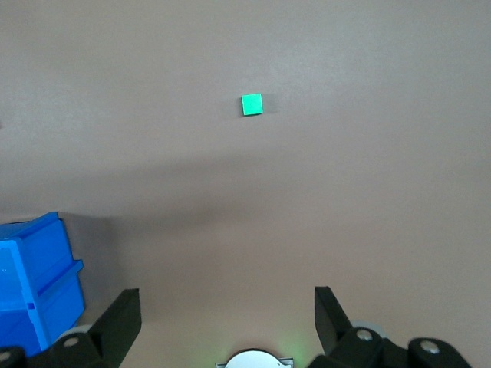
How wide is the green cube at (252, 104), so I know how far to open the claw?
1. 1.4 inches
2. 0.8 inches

1

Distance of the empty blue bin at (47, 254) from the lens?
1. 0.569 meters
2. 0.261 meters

1

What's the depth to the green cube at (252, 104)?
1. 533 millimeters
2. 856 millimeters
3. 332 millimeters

1

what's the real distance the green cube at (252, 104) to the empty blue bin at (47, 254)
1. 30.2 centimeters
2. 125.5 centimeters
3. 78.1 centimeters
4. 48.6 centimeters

4

